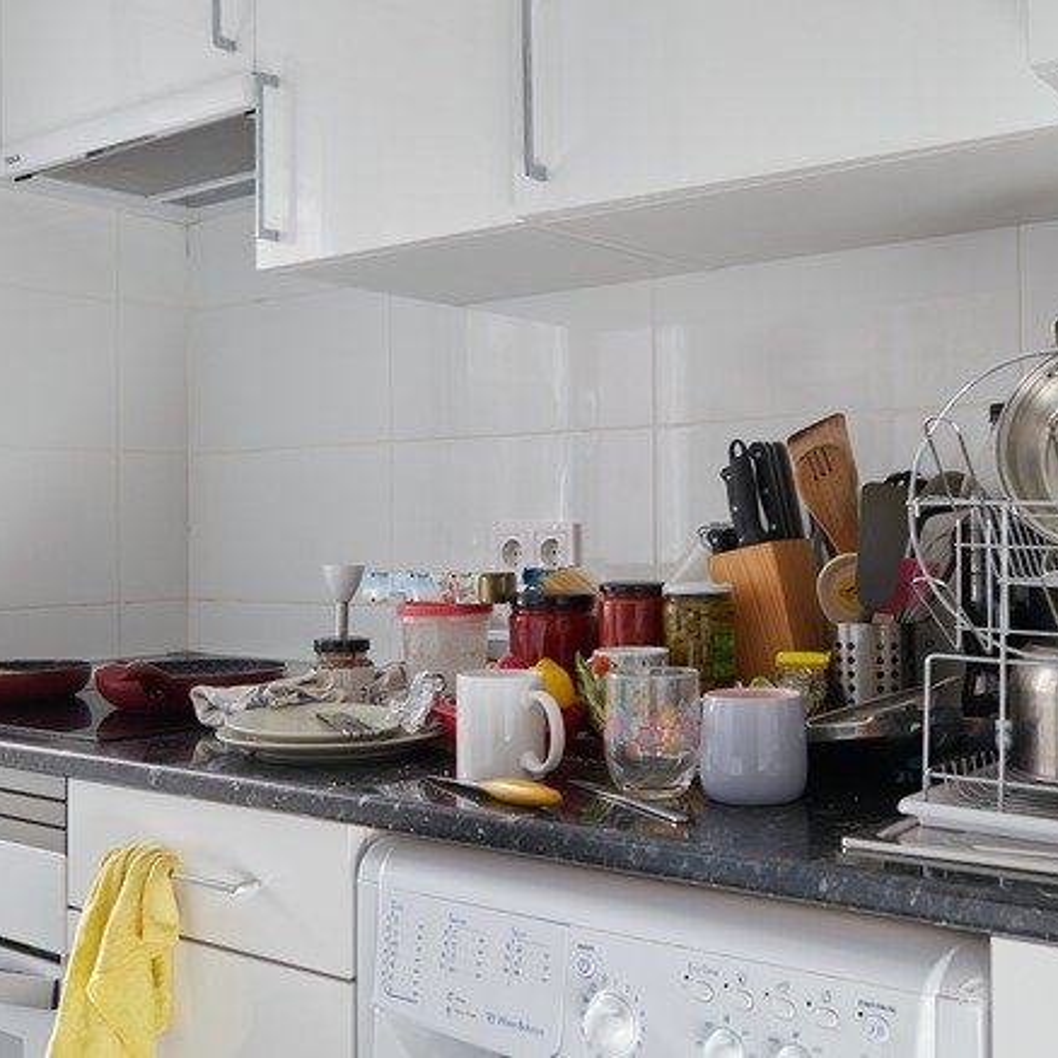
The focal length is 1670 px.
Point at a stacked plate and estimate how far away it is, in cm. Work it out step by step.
Pixel: (320, 733)
Endpoints: (218, 730), (438, 735)
Size in pixels = √((438 - 218)² + (735 - 730)²) = 220 px
Actual size ≈ 23.8 cm
Distance from the camera = focal length × actual size / size in pixels = 1670 × 23.8 / 220 = 180.7 cm
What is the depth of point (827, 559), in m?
1.954
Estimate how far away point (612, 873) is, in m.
1.488
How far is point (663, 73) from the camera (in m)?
1.766
